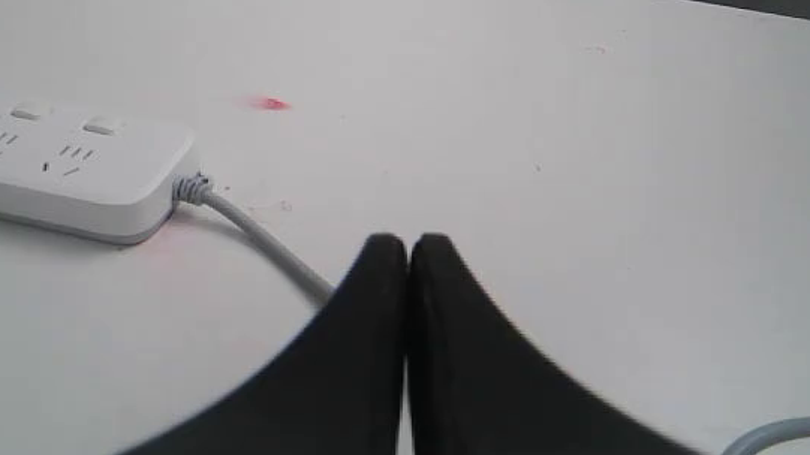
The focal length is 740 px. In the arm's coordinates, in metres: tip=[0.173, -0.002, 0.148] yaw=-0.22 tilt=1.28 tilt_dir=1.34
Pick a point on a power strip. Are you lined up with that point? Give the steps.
Power strip: pixel (78, 171)
Spot straight below the gripper: below the image
Error right in the image ≈ -0.149 m
Error up in the image ≈ 0.199 m
Image right, in the arm's axes = (cos(yaw), sin(yaw)) = (cos(-0.22), sin(-0.22)) = (0.976, -0.218)
Image up, in the arm's axes = (-sin(yaw), cos(yaw)) = (0.218, 0.976)
Move = error right × image right + error up × image up = -0.149 × (0.976, -0.218) + 0.199 × (0.218, 0.976) = (-0.102, 0.227) m
New position = tip + move = (0.173, -0.002) + (-0.102, 0.227) = (0.071, 0.225) m
Distance to move = √((-0.102)² + 0.227²) = 0.249 m
Lined up (within 0.02 m)? 0.249 ≥ 0.02, so no
